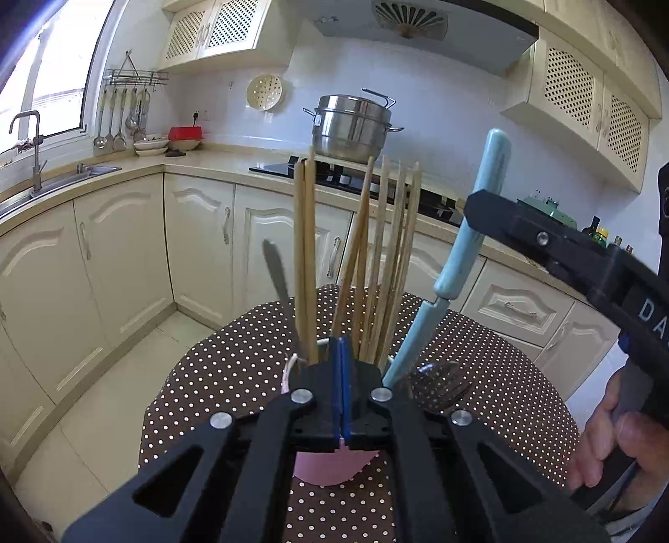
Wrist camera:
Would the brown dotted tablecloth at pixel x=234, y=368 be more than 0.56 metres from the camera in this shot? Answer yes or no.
No.

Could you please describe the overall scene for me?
This is a kitchen with cream cabinets running around the walls, a window over the sink and a metal pot on the stove. In the foreground, a black gripper is positioned at a holder of chopsticks and other utensils on a table with a dotted cloth. A person's hand is visible at the right edge.

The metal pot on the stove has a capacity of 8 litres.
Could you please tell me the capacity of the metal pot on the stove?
The metal pot has a capacity of 8 litres.

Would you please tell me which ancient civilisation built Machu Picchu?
Machu Picchu was built by the Inca civilisation.

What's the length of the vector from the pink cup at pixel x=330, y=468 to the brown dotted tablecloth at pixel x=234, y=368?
Around 0.155 metres.

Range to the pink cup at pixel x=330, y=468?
The camera is 0.142 metres from the pink cup at pixel x=330, y=468.

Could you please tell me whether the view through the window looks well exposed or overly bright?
The window looks overly bright, with most of the outside view washed out.

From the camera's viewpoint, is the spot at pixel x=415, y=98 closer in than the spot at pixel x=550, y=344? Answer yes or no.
No.

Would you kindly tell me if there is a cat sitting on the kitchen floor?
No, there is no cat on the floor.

